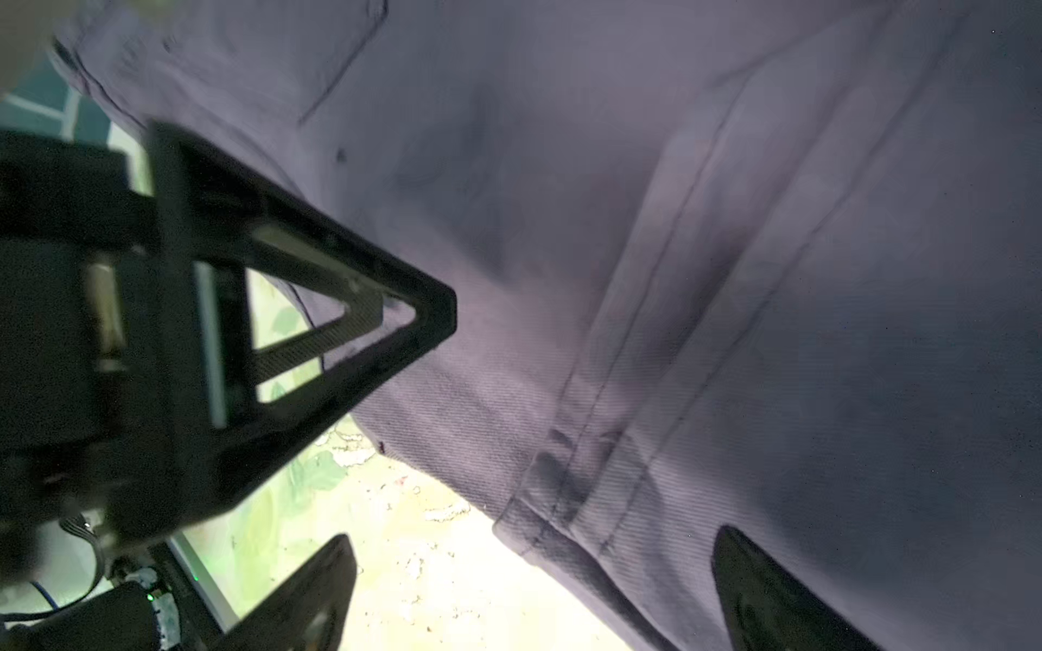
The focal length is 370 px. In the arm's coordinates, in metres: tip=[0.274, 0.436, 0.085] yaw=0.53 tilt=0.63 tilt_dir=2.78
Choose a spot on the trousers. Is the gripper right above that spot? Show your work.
Trousers: at (790, 282)
Spot straight below the gripper: (586, 472)
Gap right in the image: about 0.069 m
Gap up in the image: about 0.068 m
Image right, in the arm's axes = (cos(yaw), sin(yaw)) = (cos(0.53), sin(0.53)) = (0.863, 0.506)
Image up, in the arm's axes = (-sin(yaw), cos(yaw)) = (-0.506, 0.863)
Move = gap right * image right + gap up * image up = 0.069 * (0.863, 0.506) + 0.068 * (-0.506, 0.863) = (0.025, 0.094) m
Target = tip + move = (0.274, 0.436) + (0.025, 0.094) = (0.299, 0.530) m
Length of the move = sqrt(0.025^2 + 0.094^2) = 0.097 m
Lined up (within 0.02 m)? 0.097 >= 0.02, so no
